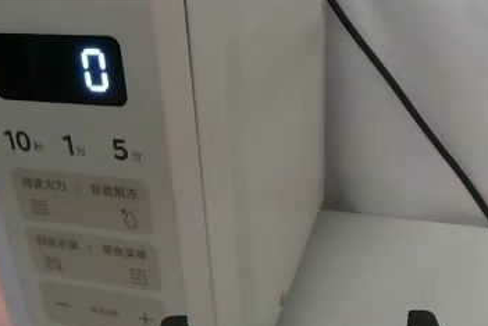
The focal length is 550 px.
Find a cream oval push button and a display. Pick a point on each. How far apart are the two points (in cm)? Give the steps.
Cream oval push button: at (52, 197), depth ≈ 21.0 cm
Display: at (36, 67), depth ≈ 18.7 cm
Difference in the image plane ≈ 4.6 cm
Depth difference = 21.0 − 18.7 = 2.3 cm
Total distance = √(difference in the image plane² + depth difference²) = √(4.6² + 2.3²) = 5.1 cm
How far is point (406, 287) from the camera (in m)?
0.418
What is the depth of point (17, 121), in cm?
20.0
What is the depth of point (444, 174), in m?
0.485
